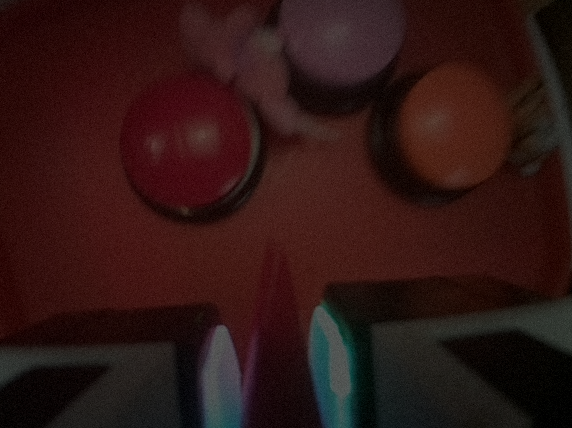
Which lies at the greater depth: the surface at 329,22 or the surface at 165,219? The surface at 165,219.
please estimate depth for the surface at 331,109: Roughly 7.5 in.
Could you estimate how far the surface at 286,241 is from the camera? Roughly 7.6 in.
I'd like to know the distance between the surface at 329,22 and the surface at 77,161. Roughly 6.6 in.
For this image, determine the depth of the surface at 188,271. Roughly 7.3 in.
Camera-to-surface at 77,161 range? Roughly 7.0 in.
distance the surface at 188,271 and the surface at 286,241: Roughly 2.5 in.
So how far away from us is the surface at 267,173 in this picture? Roughly 7.6 in.
